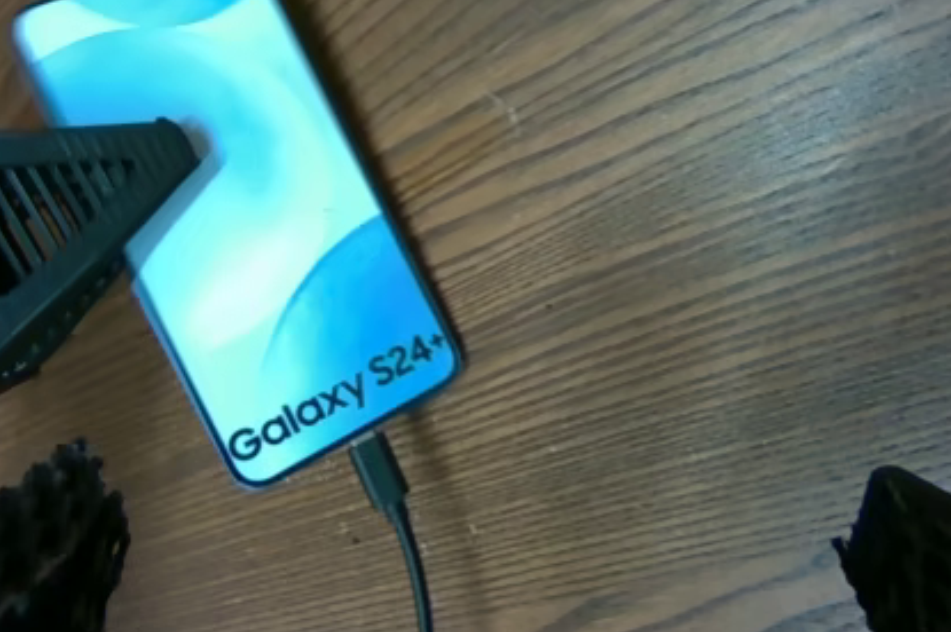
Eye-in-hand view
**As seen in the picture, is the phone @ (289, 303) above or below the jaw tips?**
above

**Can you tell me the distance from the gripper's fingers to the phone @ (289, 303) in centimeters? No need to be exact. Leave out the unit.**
15

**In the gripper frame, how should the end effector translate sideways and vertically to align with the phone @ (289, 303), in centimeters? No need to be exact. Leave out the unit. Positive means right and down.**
-6, 4

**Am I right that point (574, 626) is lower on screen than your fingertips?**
yes

